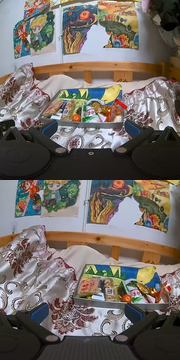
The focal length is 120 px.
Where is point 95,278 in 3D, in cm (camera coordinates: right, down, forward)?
(1.9, 3.5, 46.9)

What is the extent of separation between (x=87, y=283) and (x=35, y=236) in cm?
32.8

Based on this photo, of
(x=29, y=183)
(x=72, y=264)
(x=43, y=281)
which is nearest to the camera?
(x=43, y=281)

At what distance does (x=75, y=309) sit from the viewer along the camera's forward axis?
36.9 cm

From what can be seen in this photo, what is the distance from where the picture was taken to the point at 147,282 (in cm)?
50.9

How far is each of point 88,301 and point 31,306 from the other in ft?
0.602

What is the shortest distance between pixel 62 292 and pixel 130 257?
45.8 cm

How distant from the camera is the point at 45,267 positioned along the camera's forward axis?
47.5 cm

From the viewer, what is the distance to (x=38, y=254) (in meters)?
0.520

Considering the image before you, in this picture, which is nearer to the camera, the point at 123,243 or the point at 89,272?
the point at 89,272

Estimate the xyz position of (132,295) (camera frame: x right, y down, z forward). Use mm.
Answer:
(161, 93, 421)

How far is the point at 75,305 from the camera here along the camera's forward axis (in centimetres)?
39.2

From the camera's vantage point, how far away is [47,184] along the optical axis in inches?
23.95

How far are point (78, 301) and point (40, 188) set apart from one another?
30.36 inches

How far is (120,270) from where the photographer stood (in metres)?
0.578

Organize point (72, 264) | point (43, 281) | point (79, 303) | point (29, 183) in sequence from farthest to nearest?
point (29, 183) → point (72, 264) → point (43, 281) → point (79, 303)

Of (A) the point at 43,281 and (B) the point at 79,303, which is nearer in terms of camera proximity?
(B) the point at 79,303

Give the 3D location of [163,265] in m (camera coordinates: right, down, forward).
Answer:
(0.420, -0.027, 0.587)

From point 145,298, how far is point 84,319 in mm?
240

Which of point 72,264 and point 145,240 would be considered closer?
point 72,264

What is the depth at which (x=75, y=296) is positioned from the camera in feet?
1.332

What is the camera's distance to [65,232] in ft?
2.157

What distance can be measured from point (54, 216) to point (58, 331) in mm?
671
